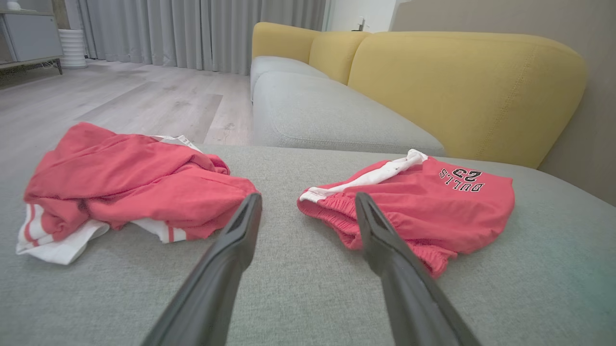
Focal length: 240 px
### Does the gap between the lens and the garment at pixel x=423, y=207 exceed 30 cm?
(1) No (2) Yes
(1) No

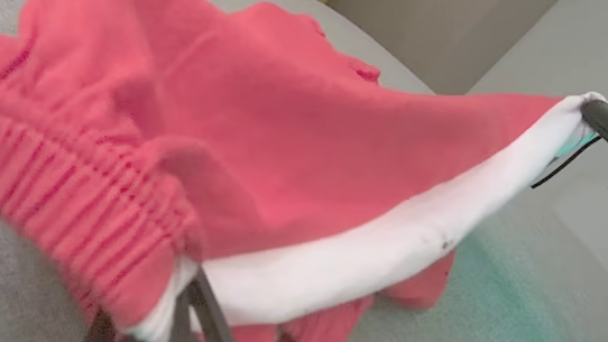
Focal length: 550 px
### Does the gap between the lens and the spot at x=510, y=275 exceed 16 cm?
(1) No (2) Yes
(2) Yes

